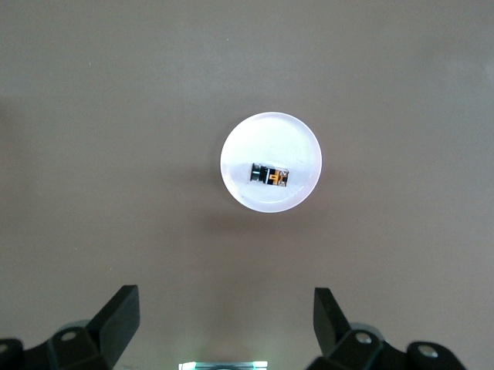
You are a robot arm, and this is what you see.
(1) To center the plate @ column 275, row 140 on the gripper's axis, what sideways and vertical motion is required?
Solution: right 2.5 in and up 3.9 in
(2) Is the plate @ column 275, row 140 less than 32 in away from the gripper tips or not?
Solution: yep
